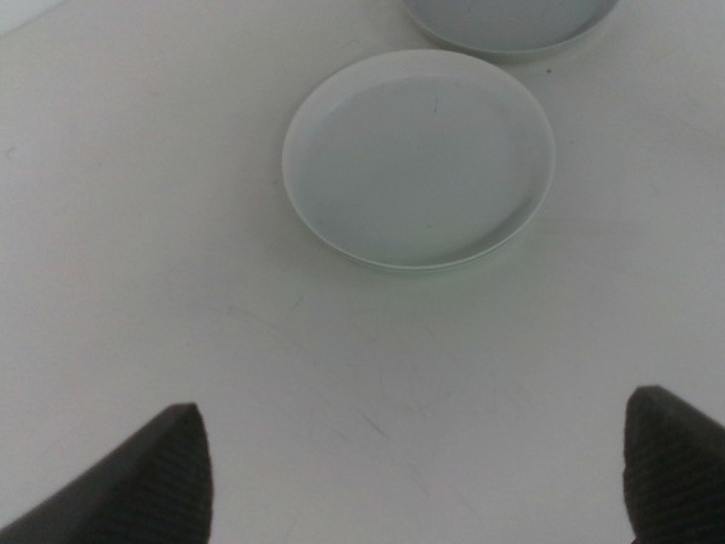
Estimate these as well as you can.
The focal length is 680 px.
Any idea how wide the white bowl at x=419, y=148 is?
7.6 in
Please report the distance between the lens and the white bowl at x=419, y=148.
20.0 in
